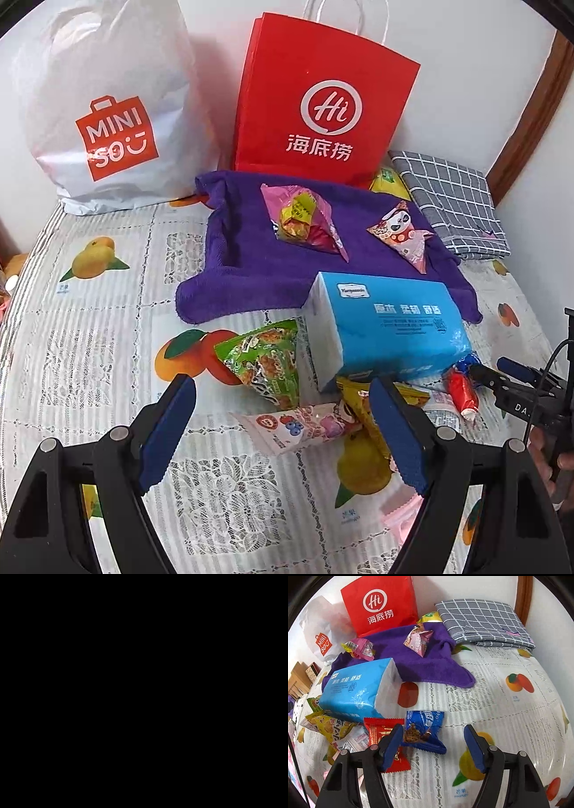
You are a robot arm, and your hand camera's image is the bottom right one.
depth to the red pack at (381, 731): 117 millimeters
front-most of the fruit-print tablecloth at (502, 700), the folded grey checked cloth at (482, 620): the fruit-print tablecloth
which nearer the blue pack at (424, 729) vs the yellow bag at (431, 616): the blue pack
